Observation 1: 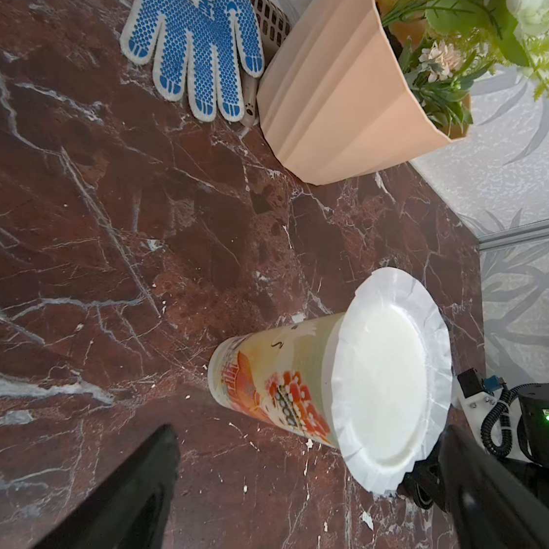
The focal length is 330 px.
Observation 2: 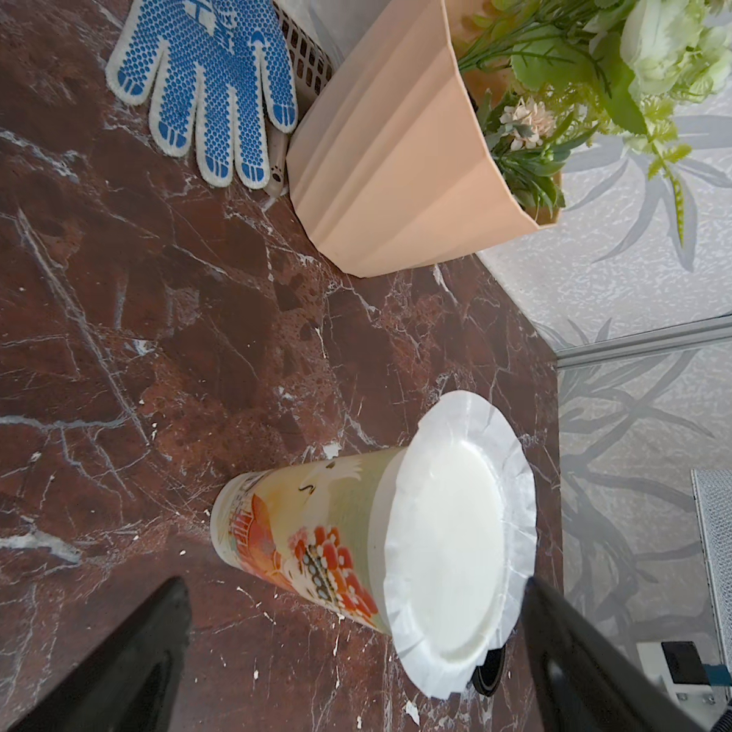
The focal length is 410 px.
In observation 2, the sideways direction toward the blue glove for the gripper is left.
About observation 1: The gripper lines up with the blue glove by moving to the left.
